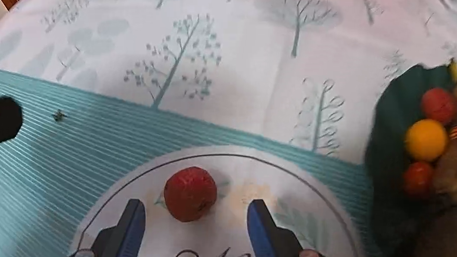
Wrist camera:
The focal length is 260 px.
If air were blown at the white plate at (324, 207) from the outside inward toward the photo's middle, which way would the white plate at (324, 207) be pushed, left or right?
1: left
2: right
1

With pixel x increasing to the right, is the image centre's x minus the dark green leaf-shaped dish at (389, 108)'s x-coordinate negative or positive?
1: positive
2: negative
2

